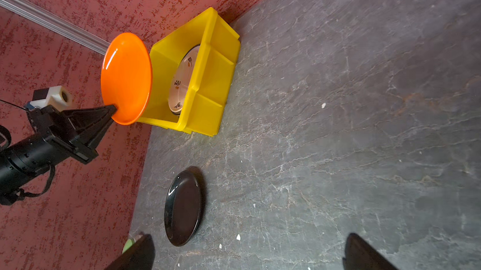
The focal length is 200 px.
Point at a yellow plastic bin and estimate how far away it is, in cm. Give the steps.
Location: (206, 30)
Opposite edges: (175, 129), (204, 11)
Apparent size = √((204 - 175)² + (129 - 11)²) = 122 px
Physical size ≈ 24.2 cm
Distance = focal length · physical size / apparent size = 200 · 24.2 / 122 = 39.7 cm
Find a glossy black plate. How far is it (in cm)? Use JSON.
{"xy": [184, 201], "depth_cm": 44.8}
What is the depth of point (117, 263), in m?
0.076
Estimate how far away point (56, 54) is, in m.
0.608
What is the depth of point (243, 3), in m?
0.499
